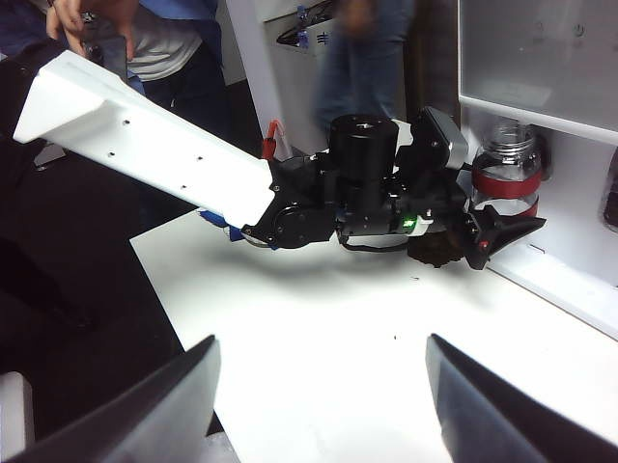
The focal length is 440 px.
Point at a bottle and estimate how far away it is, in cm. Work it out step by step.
Pixel: (507, 173)
Edge pixels: (506, 121), (506, 214)
Apparent size = 214 - 121 = 93 px
Real size ≈ 9.3 cm
Depth = focal length · real size / apparent size = 440 · 9.3 / 93 = 44.0 cm
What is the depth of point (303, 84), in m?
1.955
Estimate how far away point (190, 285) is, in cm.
64.0
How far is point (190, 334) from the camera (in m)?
0.562
